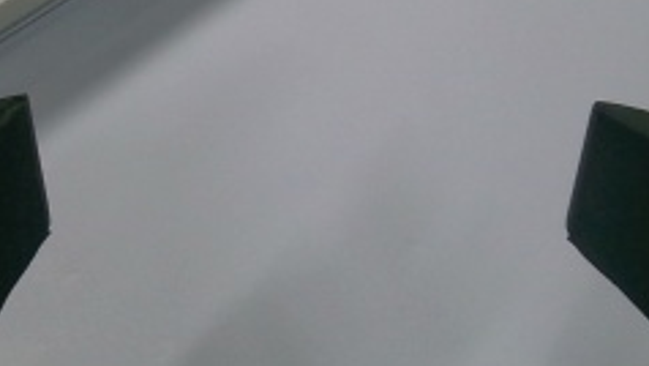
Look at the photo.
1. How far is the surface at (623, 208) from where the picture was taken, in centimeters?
8.9 cm
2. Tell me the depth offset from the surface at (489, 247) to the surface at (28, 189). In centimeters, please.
-8.1 cm
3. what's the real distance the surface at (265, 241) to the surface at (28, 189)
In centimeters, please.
8.4 cm
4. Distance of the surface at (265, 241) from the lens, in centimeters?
16.6 cm
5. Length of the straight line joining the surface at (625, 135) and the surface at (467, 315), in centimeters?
8.3 cm
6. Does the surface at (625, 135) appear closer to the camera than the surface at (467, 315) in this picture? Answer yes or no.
yes
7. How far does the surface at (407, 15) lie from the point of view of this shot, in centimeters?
21.5 cm
